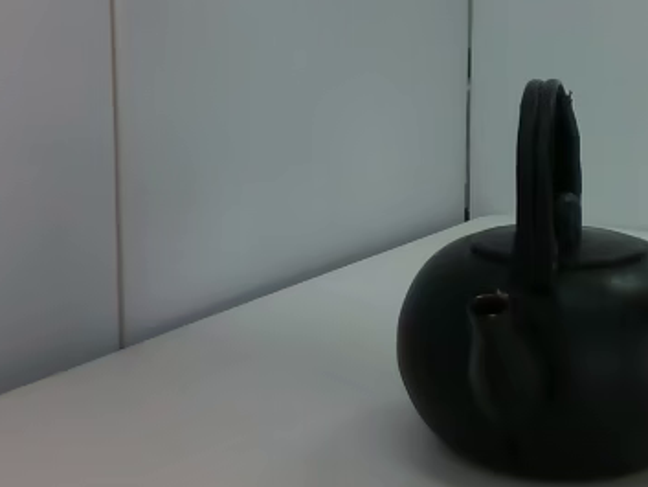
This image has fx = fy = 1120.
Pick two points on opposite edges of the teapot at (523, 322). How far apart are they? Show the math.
True size ≈ 11.4 cm
Edge pixels: (411, 400), (643, 239)
Size in the image = √((643 - 411)² + (400 - 239)²) = 282 px
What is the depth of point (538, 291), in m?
0.415
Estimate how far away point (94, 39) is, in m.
0.595
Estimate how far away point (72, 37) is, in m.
0.582
